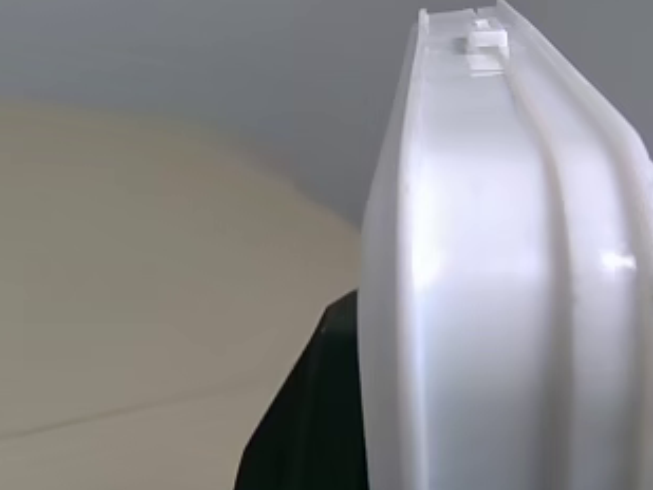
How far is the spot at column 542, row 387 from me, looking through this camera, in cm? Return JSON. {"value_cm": 6.4}
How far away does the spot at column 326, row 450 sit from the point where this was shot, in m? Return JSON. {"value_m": 0.080}
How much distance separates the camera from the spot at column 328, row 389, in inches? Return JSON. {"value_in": 3.5}
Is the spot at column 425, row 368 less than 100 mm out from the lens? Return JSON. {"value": true}
